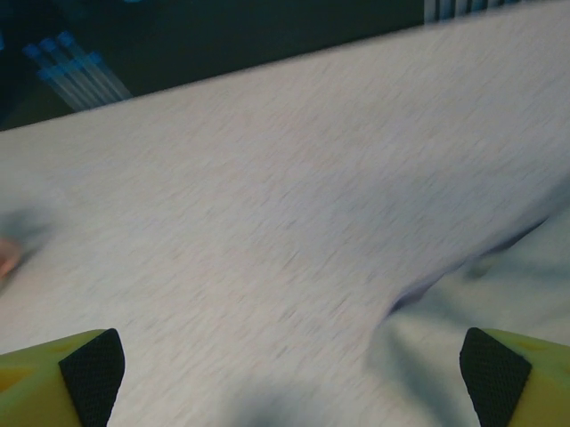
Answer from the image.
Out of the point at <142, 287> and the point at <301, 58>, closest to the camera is the point at <142, 287>.
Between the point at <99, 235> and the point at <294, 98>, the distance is 12.5 inches.
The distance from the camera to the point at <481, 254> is 11.2 inches.
